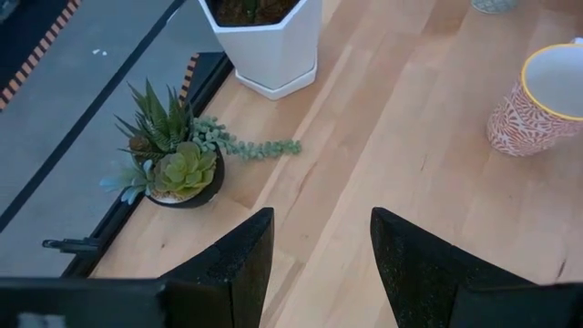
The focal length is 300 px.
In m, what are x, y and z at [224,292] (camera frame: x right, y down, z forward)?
(-0.013, 0.024, 0.055)

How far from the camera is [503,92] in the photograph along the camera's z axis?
385 millimetres

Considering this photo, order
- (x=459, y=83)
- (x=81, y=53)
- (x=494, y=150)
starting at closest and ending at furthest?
(x=494, y=150) → (x=459, y=83) → (x=81, y=53)

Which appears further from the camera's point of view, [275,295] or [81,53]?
[81,53]

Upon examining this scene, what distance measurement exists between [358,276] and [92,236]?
32.2cm

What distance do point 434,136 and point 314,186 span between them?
0.548 ft

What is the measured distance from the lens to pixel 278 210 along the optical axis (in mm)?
366

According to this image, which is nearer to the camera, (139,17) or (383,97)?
(383,97)

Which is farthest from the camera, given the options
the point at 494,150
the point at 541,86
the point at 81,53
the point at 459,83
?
the point at 81,53

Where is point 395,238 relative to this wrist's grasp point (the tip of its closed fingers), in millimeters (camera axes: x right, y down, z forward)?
(19, 1, -27)

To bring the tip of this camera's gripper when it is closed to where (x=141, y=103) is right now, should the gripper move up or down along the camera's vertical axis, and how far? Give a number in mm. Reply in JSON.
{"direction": "up", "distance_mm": 87}

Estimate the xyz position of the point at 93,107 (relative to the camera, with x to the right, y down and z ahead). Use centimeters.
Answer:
(-112.1, -33.0, 163.6)

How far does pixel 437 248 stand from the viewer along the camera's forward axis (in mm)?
72

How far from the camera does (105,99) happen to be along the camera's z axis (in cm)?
165.0

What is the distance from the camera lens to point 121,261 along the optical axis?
14.36 inches

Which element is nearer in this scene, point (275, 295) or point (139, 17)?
point (275, 295)

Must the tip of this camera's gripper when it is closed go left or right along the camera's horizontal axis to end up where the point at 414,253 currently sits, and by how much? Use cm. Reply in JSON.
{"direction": "right", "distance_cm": 2.0}

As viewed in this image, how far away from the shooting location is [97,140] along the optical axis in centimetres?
154.0

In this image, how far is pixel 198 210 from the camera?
37.8cm

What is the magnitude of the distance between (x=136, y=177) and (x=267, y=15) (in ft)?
0.73

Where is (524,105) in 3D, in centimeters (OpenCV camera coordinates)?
(22.2, -5.9, 28.1)

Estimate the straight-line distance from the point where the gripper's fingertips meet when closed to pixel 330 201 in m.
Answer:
0.26

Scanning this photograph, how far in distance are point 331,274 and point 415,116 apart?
23.1cm

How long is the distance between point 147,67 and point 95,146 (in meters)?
0.53

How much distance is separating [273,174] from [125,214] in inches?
7.77

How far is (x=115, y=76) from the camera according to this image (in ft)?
5.61

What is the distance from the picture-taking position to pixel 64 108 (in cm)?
167.1
